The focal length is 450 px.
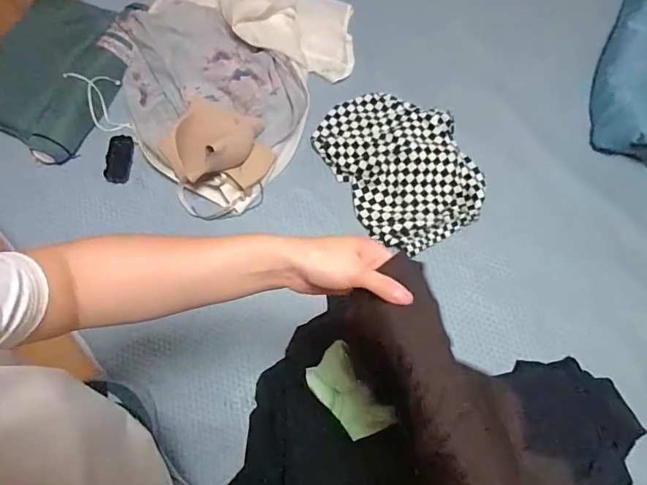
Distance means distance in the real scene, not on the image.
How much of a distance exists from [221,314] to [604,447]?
2.403ft

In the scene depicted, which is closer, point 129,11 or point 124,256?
point 124,256

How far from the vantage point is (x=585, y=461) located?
2.656ft

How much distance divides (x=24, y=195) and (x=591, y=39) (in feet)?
5.385

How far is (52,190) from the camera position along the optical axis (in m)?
0.966

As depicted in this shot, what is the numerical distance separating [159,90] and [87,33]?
0.913 feet

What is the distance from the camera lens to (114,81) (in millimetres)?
1019

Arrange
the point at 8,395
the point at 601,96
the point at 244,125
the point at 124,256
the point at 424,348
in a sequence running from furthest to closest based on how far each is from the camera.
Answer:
the point at 601,96 → the point at 244,125 → the point at 424,348 → the point at 124,256 → the point at 8,395

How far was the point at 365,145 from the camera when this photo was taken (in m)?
1.021

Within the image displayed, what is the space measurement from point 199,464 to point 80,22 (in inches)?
41.39

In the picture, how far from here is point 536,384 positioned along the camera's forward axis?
0.894m

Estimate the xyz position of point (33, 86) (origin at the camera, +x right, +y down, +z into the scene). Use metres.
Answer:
(-0.675, -0.364, 0.999)

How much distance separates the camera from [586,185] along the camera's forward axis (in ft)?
4.928

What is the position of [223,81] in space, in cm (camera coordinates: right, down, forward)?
(-22.5, -36.0, 98.7)

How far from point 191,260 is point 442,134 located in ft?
2.538

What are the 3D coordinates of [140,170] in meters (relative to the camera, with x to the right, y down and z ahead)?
(-0.414, -0.162, 0.984)

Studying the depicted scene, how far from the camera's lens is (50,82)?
1002mm

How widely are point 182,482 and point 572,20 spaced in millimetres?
1650

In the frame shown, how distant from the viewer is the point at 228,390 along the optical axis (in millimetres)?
870

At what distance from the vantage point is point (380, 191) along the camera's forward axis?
999 millimetres

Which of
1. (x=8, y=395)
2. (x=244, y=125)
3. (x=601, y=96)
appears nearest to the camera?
(x=8, y=395)

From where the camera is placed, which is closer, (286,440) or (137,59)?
(286,440)
